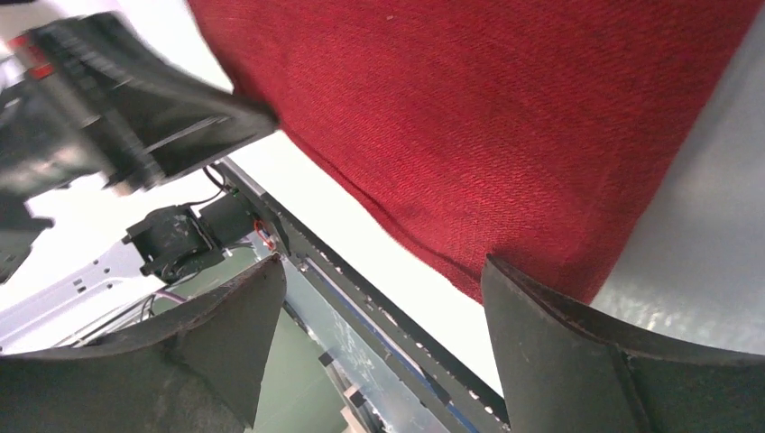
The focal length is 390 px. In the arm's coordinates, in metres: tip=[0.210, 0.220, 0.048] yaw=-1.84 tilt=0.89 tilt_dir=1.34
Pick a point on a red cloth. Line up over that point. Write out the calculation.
Red cloth: at (493, 115)
Where the gripper would land: (437, 221)
Error right in the image ~ 0.009 m
Error up in the image ~ 0.060 m
Image right, in the arm's axes = (cos(yaw), sin(yaw)) = (cos(-1.84), sin(-1.84)) = (-0.266, -0.964)
Image up, in the arm's axes = (-sin(yaw), cos(yaw)) = (0.964, -0.266)
Move = error right * image right + error up * image up = 0.009 * (-0.266, -0.964) + 0.060 * (0.964, -0.266) = (0.055, -0.025) m
Target = tip + move = (0.210, 0.220) + (0.055, -0.025) = (0.265, 0.195) m
Length of the move = sqrt(0.055**2 + (-0.025)**2) = 0.060 m
Lined up before moving (within 0.02 m)? 0.060 >= 0.02, so no
